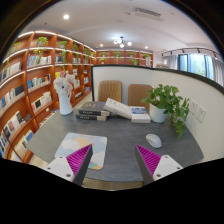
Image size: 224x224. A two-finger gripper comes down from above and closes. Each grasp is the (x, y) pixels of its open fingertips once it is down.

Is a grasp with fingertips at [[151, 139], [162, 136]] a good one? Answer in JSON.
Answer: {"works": false, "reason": "finger_hits_object"}

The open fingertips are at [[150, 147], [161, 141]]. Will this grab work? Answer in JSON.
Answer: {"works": true}

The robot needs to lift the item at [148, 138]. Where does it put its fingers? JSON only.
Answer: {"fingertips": [[151, 147], [161, 142]]}

